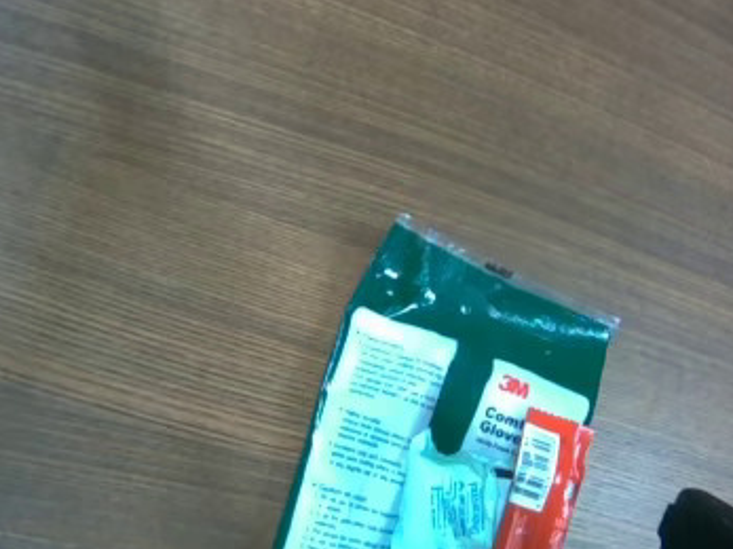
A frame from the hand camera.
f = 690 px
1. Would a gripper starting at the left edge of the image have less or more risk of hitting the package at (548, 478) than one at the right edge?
less
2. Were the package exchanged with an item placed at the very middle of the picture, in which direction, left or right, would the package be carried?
left
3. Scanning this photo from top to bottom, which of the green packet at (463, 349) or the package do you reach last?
the package
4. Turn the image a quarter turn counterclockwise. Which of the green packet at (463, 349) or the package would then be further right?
the package
